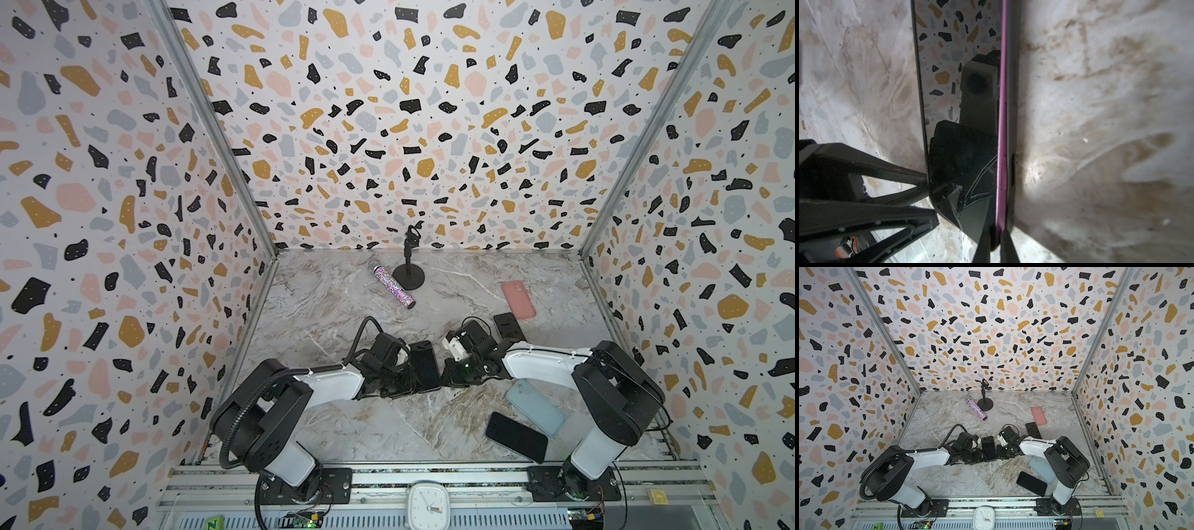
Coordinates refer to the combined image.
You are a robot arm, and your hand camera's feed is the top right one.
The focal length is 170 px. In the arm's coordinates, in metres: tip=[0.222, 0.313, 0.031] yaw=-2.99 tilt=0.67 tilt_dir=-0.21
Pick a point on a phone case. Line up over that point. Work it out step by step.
Phone case: at (1011, 121)
Going straight down, the gripper lands at: (1007, 224)
Offset right in the image ~ 0.003 m
Offset up in the image ~ 0.062 m
Image right, in the arm's axes = (cos(yaw), sin(yaw)) = (cos(-2.99), sin(-2.99)) = (-0.989, -0.151)
Image up, in the arm's axes = (-sin(yaw), cos(yaw)) = (0.151, -0.989)
Move = offset right * image right + offset up * image up = 0.003 * (-0.989, -0.151) + 0.062 * (0.151, -0.989) = (0.006, -0.062) m
Target = tip + move = (0.222, 0.313) + (0.006, -0.062) = (0.228, 0.251) m
Distance to move = sqrt(0.006**2 + (-0.062)**2) = 0.062 m
Already lined up (within 0.02 m)? 0.062 >= 0.02, so no
